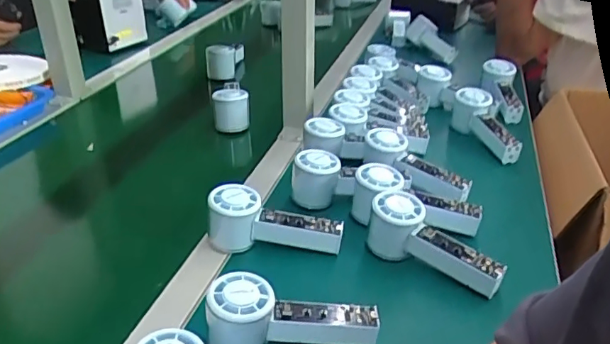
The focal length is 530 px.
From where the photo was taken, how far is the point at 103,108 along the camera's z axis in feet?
3.465

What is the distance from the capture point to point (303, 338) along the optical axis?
1.568 ft

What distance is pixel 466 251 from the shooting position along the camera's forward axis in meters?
0.561

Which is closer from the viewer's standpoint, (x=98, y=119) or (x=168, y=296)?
(x=168, y=296)

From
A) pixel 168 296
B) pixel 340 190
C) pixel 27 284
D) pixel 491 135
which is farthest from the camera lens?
pixel 27 284

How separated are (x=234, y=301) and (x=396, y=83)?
0.675m

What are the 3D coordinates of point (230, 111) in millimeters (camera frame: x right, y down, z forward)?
(-127, -103, 904)

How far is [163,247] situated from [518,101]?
34.77 inches

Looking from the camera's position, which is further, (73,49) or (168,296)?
(73,49)

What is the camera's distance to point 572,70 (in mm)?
1101

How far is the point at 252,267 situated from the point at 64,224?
3.290 ft

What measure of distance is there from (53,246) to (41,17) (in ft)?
2.659

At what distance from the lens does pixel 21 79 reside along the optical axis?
37.53 inches

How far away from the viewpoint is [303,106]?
1036mm

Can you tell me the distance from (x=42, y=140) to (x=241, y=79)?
1.809 feet

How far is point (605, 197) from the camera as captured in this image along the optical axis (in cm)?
66.6

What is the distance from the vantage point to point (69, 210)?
136.0cm

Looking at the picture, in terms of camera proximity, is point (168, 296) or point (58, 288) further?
point (58, 288)

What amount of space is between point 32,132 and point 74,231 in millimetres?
592

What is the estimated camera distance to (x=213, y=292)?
46.4 centimetres

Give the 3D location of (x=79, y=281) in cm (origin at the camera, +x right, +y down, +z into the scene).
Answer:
(-68.4, 33.4, 161.0)

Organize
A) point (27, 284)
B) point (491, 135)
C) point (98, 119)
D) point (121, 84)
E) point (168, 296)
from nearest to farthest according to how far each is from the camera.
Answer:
point (168, 296) → point (491, 135) → point (98, 119) → point (121, 84) → point (27, 284)

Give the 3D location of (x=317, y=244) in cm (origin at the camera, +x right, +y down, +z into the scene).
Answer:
(1.4, 8.3, 60.5)
